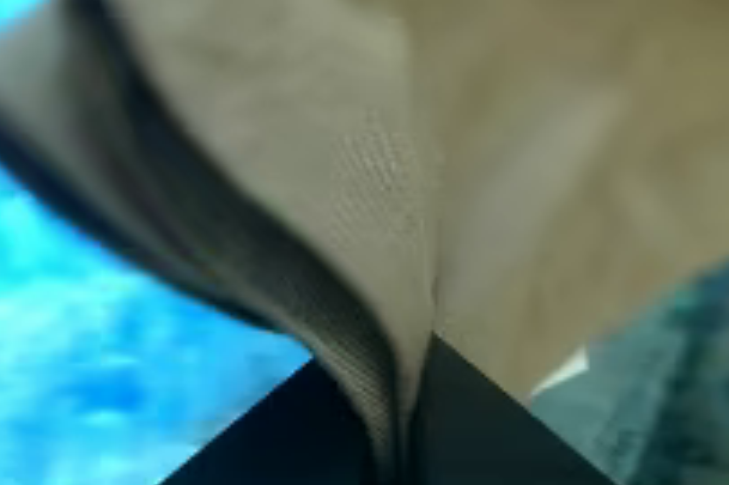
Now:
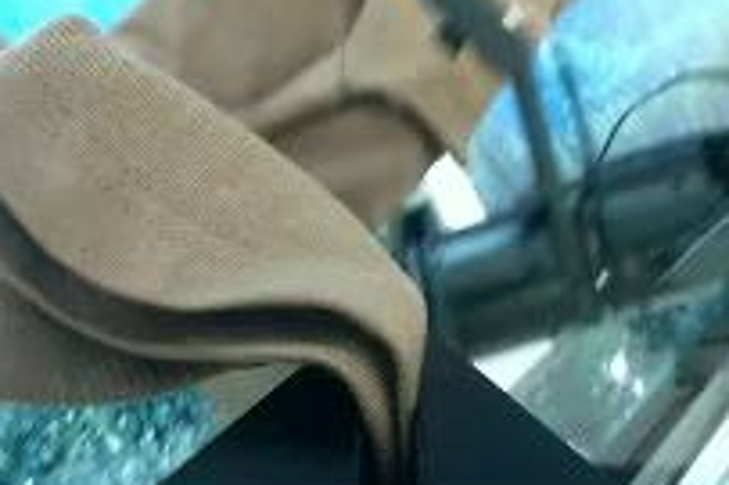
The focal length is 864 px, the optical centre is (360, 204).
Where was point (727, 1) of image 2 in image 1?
out of view
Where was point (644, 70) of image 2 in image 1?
out of view
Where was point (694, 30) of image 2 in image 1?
out of view
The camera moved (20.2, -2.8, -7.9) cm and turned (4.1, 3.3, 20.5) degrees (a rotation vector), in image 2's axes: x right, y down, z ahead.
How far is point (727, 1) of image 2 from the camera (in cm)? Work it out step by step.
Match in image 1: out of view, so can't triangulate
Depth ≈ 75.8 cm
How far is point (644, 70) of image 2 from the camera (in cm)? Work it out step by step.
Match in image 1: out of view, so can't triangulate
Depth ≈ 66.7 cm
